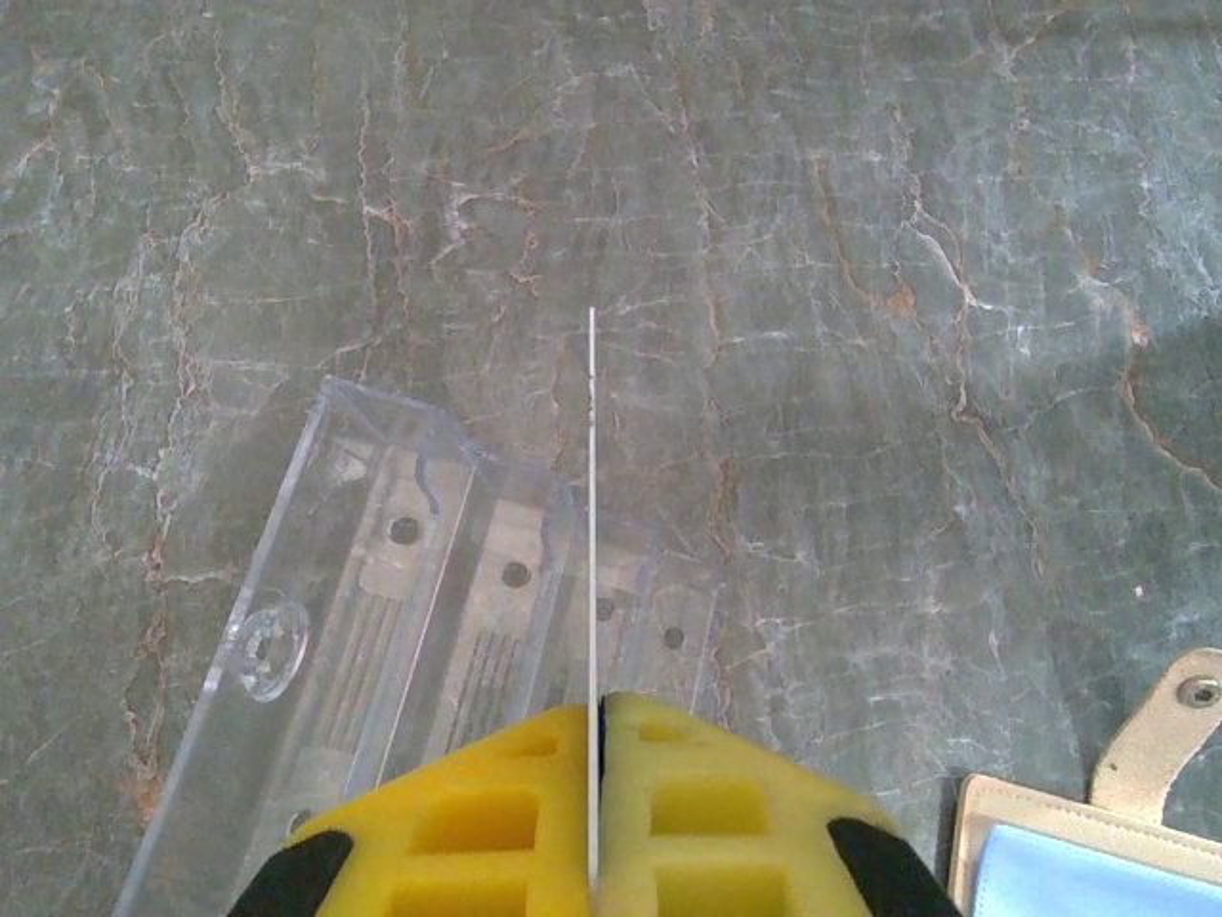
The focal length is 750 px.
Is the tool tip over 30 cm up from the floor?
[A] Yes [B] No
[B]
